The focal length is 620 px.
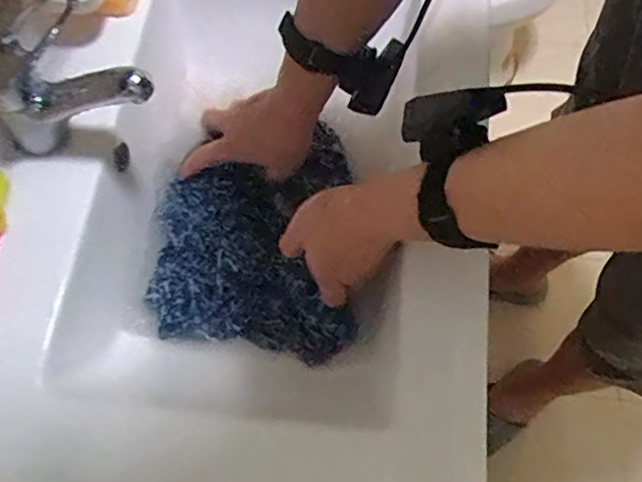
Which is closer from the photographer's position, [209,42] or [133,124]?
[133,124]

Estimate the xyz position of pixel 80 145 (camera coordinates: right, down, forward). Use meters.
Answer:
(-0.229, -0.091, 0.591)

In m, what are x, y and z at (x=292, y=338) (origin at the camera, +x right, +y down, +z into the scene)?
(-0.027, 0.093, 0.595)

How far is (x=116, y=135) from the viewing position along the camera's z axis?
600 millimetres

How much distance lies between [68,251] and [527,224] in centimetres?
39.5

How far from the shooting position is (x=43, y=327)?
52.8cm

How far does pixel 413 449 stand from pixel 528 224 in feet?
0.674

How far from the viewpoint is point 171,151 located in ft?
2.254

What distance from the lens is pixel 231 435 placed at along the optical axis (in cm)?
51.1

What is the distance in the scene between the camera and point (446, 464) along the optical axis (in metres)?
0.451

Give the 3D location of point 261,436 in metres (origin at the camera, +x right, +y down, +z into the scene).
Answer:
(-0.049, 0.159, 0.507)

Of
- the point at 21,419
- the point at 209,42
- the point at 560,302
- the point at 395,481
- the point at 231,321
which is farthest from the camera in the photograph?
the point at 560,302

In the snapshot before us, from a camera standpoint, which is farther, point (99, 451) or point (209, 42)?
point (209, 42)

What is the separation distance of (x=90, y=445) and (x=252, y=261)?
0.224 metres

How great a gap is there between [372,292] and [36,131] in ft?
1.107

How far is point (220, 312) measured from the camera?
0.618 m

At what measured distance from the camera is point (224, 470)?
48.6 cm

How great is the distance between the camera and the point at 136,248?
2.208 ft

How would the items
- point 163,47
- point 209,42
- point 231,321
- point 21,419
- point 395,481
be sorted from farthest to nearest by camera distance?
point 209,42
point 163,47
point 231,321
point 21,419
point 395,481

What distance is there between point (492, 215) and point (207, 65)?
0.501 metres

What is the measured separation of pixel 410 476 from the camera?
1.487 feet

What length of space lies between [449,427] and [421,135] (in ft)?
0.703

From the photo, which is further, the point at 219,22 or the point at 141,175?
the point at 219,22
